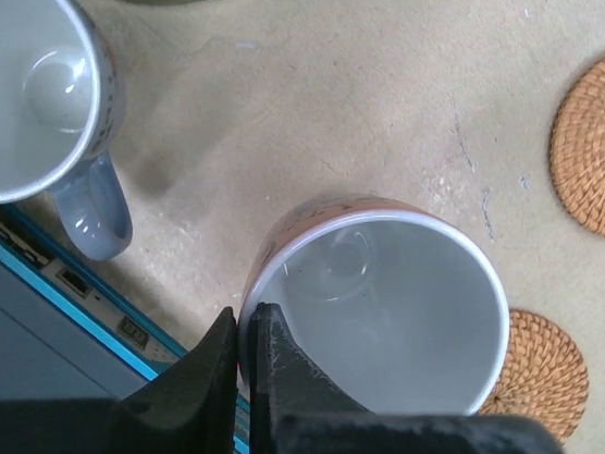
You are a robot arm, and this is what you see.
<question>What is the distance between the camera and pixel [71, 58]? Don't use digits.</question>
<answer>Twenty centimetres</answer>
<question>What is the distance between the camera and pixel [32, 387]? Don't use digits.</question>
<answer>Nineteen centimetres</answer>
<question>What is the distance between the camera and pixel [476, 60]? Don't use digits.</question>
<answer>Twenty-three centimetres</answer>
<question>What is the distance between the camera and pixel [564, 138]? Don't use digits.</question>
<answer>Twenty-four centimetres</answer>
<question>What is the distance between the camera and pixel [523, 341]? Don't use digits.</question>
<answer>Twenty-six centimetres</answer>
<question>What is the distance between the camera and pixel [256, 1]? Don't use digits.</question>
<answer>Twenty-one centimetres</answer>
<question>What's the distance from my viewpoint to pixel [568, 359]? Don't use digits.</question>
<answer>Twenty-seven centimetres</answer>
